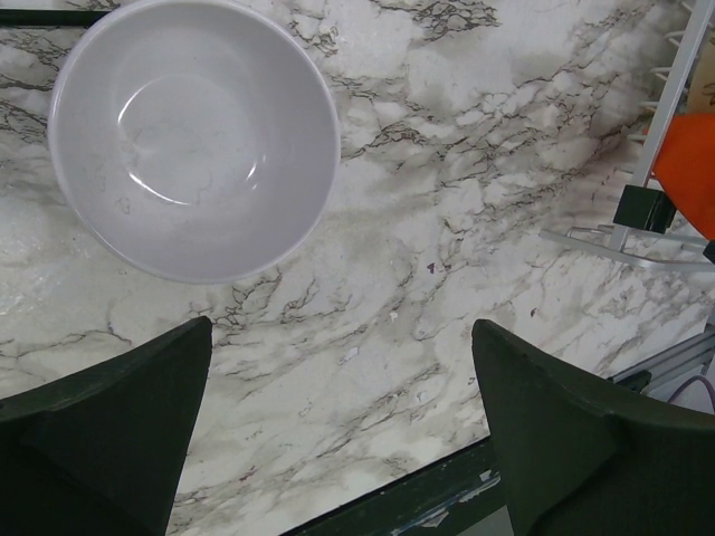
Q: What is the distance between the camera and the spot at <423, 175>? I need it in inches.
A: 11.7
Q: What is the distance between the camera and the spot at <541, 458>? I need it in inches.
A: 3.7
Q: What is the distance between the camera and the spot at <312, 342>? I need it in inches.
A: 11.7
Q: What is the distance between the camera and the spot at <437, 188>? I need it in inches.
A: 12.1
